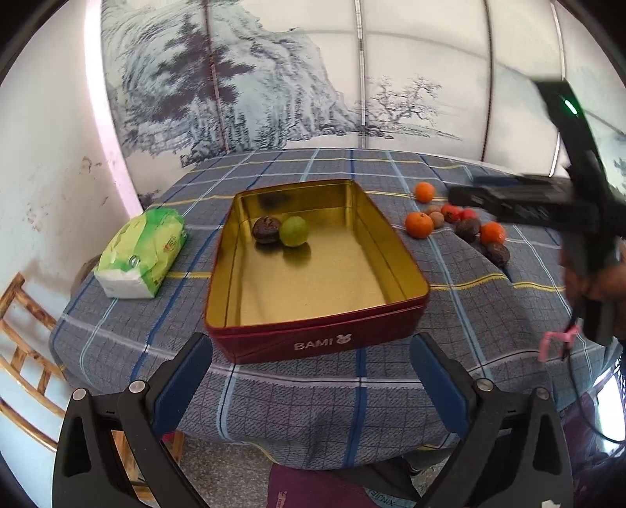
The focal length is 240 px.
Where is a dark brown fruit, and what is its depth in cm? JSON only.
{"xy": [266, 228], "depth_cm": 29.7}
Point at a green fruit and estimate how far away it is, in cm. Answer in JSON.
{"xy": [294, 230], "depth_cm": 28.2}
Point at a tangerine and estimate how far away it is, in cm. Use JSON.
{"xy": [418, 224], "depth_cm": 28.5}
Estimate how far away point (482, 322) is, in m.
0.181
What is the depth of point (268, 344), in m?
0.169
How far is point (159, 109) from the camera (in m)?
0.615
